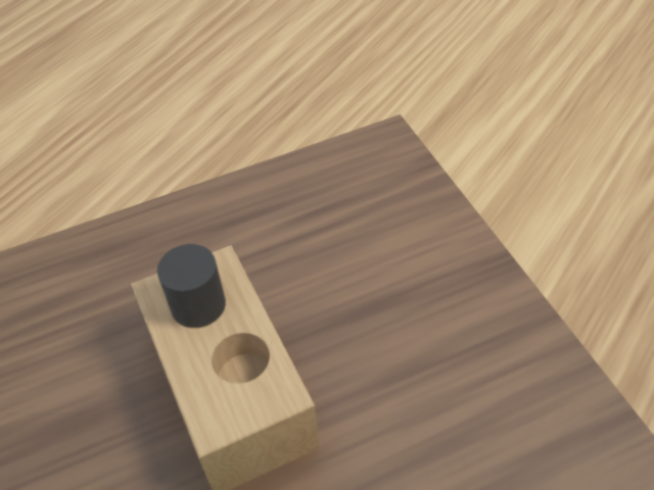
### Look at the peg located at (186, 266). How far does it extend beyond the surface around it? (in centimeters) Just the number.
2.3

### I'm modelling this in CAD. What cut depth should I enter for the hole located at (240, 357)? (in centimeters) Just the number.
1.4

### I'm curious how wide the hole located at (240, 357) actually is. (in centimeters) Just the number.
2.0

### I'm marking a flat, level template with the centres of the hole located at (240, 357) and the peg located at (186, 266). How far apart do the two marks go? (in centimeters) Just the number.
2.9

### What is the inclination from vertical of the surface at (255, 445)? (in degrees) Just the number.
0

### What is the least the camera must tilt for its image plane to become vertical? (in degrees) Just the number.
51

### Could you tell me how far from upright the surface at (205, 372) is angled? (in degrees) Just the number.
90

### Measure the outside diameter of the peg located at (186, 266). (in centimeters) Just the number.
2.0

